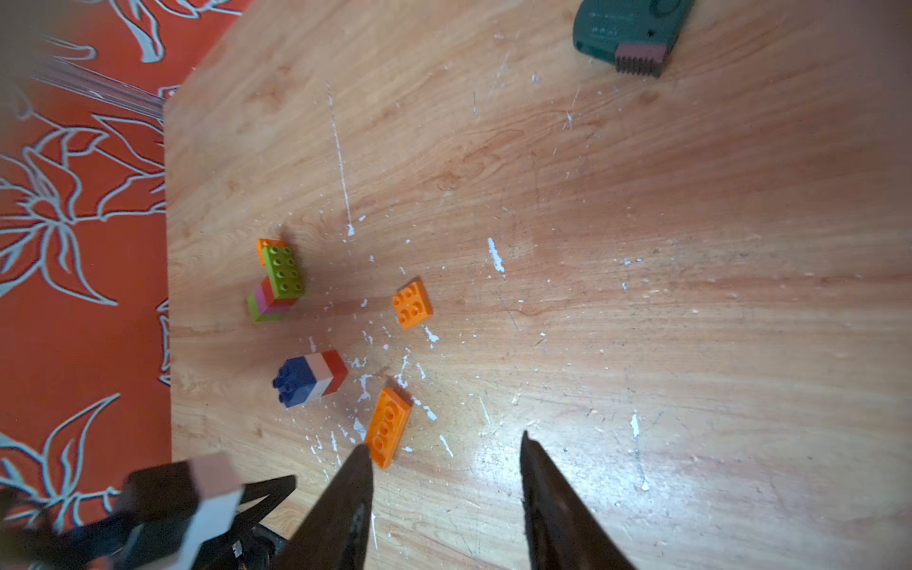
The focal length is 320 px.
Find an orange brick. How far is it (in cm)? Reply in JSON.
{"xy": [410, 301], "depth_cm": 28.9}
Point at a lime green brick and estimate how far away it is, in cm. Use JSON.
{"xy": [283, 270], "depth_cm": 38.7}
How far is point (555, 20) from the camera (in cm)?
23.2
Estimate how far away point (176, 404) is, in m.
0.624
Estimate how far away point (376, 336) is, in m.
0.326
